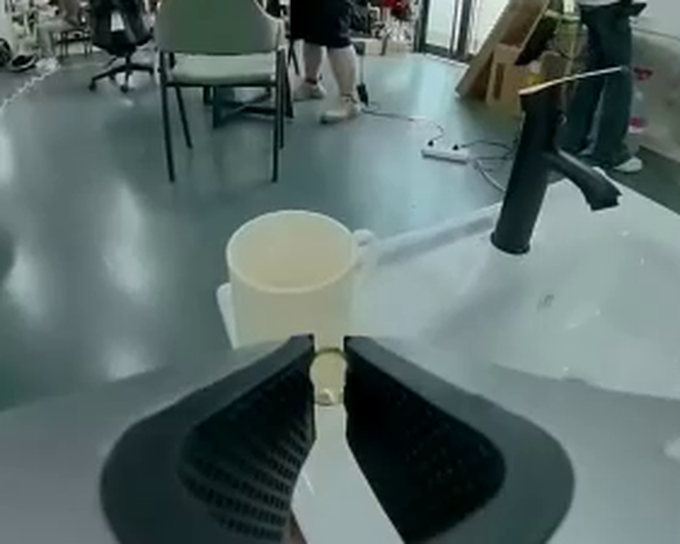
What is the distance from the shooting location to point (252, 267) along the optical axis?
0.242 metres

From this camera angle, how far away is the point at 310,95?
90.19 inches

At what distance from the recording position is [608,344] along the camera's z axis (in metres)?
0.411

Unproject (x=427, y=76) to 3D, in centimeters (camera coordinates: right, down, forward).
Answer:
(85.2, -180.6, 304.1)

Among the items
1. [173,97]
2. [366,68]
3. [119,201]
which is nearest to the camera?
[119,201]

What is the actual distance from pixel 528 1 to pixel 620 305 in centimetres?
252.1

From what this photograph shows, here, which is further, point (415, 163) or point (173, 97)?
point (173, 97)

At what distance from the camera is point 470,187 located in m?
1.493

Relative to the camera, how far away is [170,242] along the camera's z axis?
3.689ft

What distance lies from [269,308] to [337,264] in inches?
2.26

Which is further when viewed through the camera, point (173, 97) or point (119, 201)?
point (173, 97)

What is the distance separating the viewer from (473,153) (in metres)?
1.753

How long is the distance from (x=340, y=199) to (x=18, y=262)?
115.0cm

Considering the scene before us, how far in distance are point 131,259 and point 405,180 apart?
1.090 m

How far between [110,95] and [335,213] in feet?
7.562

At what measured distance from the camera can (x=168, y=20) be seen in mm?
920

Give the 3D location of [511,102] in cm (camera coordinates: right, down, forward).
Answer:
(124.5, -113.7, 225.5)

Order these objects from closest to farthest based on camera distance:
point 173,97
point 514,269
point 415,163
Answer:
point 514,269, point 415,163, point 173,97

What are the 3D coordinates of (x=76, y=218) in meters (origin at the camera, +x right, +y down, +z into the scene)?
(-0.965, -0.143, 1.162)

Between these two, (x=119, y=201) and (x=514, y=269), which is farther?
(x=119, y=201)

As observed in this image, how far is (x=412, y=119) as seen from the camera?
6.830ft

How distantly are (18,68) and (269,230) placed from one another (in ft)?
16.867

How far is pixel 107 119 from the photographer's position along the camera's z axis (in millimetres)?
1888
